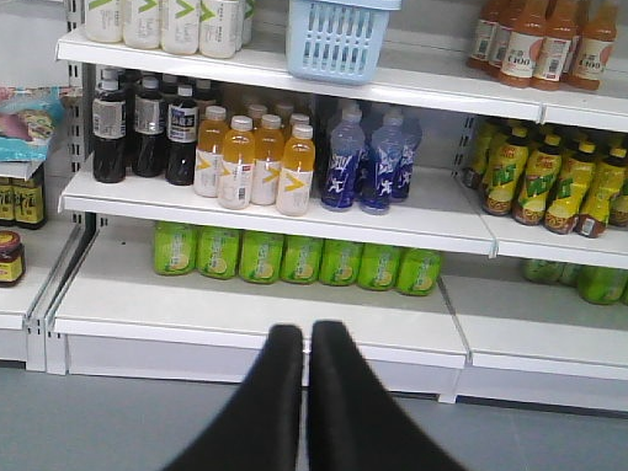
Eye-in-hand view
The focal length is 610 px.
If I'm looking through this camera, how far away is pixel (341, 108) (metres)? 1.264 m
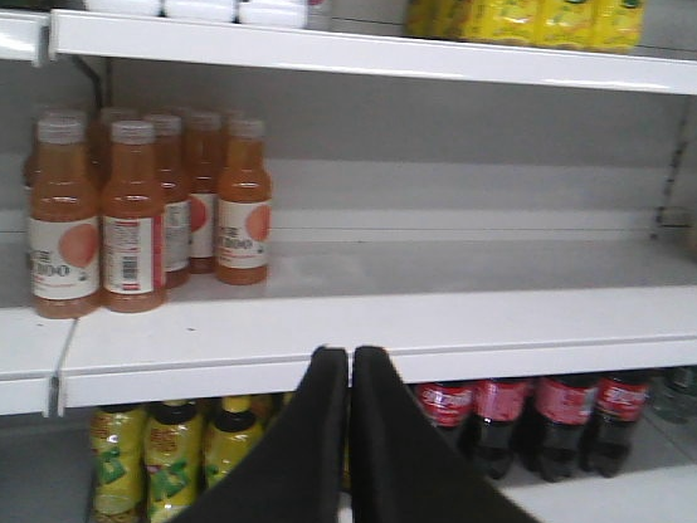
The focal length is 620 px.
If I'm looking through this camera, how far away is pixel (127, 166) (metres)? 0.622 m
